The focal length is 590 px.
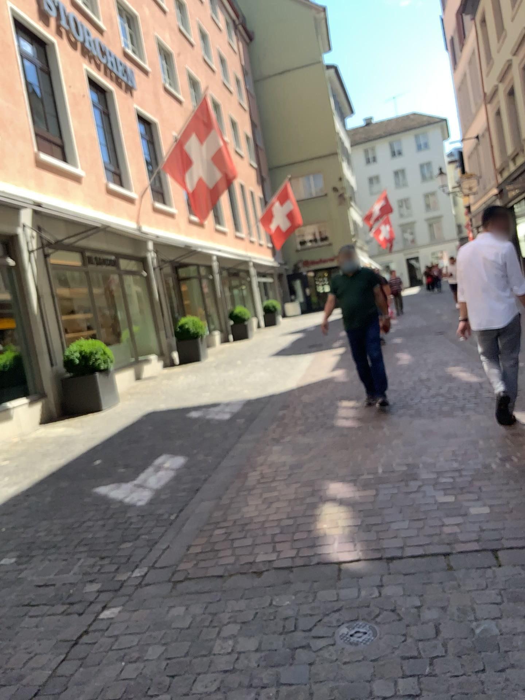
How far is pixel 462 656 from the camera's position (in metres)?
1.99

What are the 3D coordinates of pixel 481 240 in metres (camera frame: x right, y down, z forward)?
(1.66, -0.82, 4.51)

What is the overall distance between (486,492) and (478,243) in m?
2.05

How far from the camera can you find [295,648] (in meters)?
2.19

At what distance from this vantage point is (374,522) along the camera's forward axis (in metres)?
3.19

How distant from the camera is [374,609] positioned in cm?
235

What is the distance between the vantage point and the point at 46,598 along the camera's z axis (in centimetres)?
300

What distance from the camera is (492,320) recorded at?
14.6ft

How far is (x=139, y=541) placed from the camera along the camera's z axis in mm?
3533

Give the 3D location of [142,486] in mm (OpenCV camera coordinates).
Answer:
(-948, 1084, 4629)

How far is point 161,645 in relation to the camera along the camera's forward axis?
93.9 inches

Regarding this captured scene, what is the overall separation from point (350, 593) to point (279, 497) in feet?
4.54

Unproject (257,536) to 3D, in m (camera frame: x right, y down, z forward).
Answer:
(-0.04, 1.05, 3.31)

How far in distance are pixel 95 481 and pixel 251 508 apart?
5.94 ft

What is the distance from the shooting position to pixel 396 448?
4418 mm

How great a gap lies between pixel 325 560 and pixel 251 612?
0.51 m

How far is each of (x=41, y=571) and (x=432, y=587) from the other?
217 centimetres
